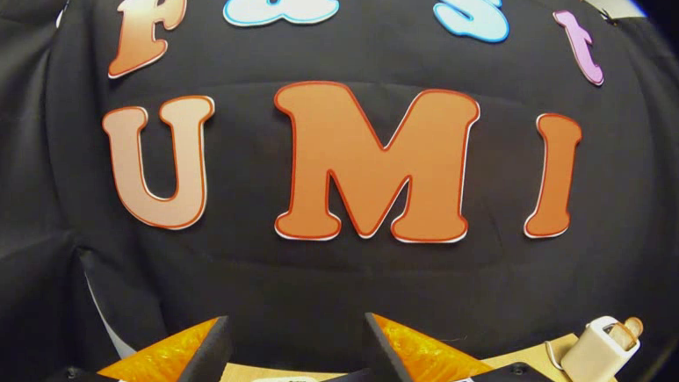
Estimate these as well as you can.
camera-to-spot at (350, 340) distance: 55 cm
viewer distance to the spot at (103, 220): 55 cm
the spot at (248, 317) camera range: 56 cm
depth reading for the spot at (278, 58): 45 cm
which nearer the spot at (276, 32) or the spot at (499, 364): The spot at (276, 32)
